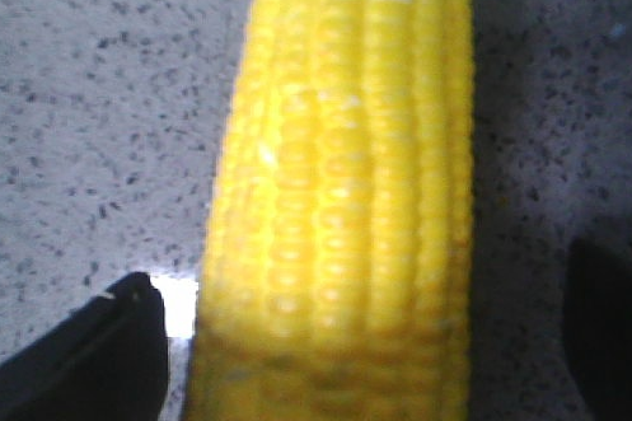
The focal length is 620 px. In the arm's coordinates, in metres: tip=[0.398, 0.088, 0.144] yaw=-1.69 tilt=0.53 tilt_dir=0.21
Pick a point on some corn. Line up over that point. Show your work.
Corn: pixel (331, 350)
Where the gripper would land: (373, 313)
Gap right in the picture ≈ -0.003 m
Gap up in the picture ≈ -0.003 m
Picture right, in the arm's axes = (cos(yaw), sin(yaw)) = (cos(-1.69), sin(-1.69)) = (-0.119, -0.993)
Picture up, in the arm's axes = (-sin(yaw), cos(yaw)) = (0.993, -0.119)
Move = gap right · picture right + gap up · picture up = -0.003 · (-0.119, -0.993) + (-0.003) · (0.993, -0.119) = (-0.003, 0.003) m
Target = tip + move = (0.398, 0.088) + (-0.003, 0.003) = (0.395, 0.091) m
Length of the move = √((-0.003)² + 0.003²) = 0.004 m
Lined up to begin with (within 0.02 m)? 0.004 < 0.02, so yes
